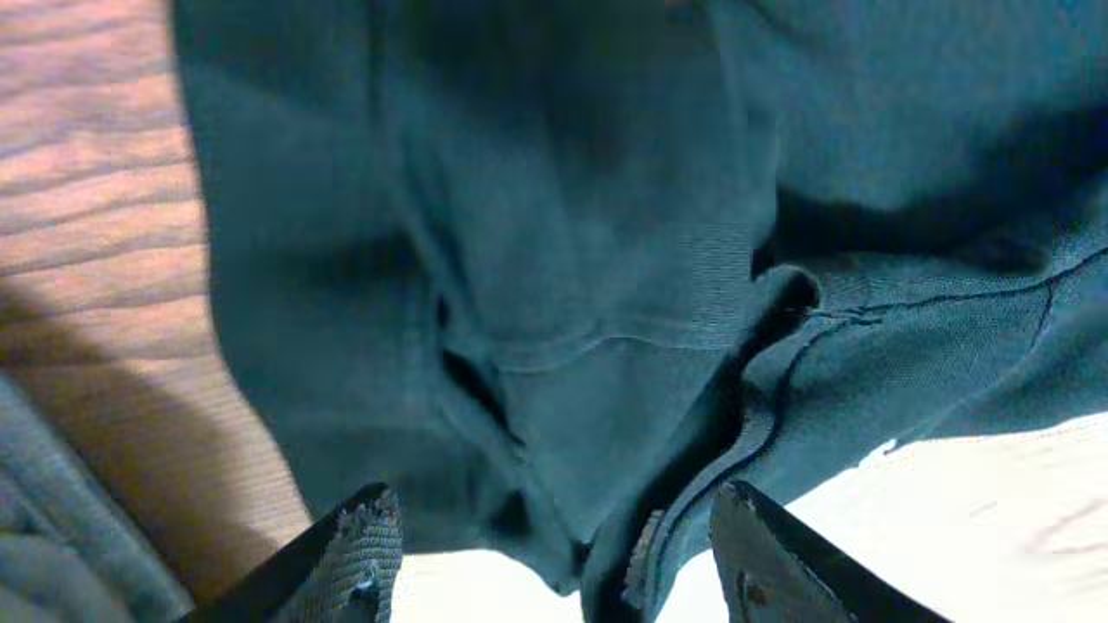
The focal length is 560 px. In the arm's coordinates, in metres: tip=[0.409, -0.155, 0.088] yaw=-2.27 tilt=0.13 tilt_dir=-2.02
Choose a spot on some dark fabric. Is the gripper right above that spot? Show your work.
Dark fabric: pixel (497, 322)
Spot straight below the gripper: (520, 314)
Error right in the picture ≈ -0.007 m
Error up in the picture ≈ -0.003 m
Picture right, in the arm's axes = (cos(yaw), sin(yaw)) = (cos(-2.27), sin(-2.27)) = (-0.644, -0.765)
Picture up, in the arm's axes = (-sin(yaw), cos(yaw)) = (0.765, -0.644)
Move = error right × picture right + error up × picture up = -0.007 × (-0.644, -0.765) + (-0.003) × (0.765, -0.644) = (0.002, 0.007) m
Goal = tip + move = (0.409, -0.155) + (0.002, 0.007) = (0.411, -0.148) m
Distance to move = √(0.002² + 0.007²) = 0.007 m
Lined up (within 0.02 m)? 0.007 < 0.02, so yes
